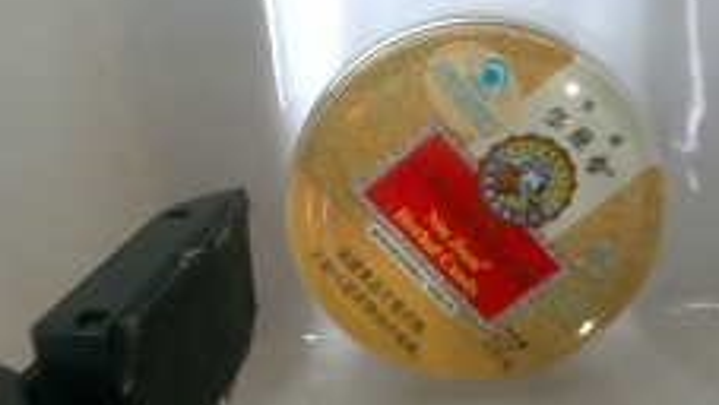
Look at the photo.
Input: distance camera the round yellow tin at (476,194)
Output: approx. 0.120 meters
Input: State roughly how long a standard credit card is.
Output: A standard credit card is about 8.6 centimetres long.
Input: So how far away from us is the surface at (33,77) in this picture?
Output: approx. 0.152 meters
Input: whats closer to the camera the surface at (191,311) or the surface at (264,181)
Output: the surface at (191,311)
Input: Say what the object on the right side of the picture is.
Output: It is a round tin of Nin Jiom herbal candy.
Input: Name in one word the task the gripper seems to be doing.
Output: Grasping
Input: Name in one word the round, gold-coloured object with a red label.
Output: Tin
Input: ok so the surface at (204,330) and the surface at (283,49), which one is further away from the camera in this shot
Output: the surface at (283,49)
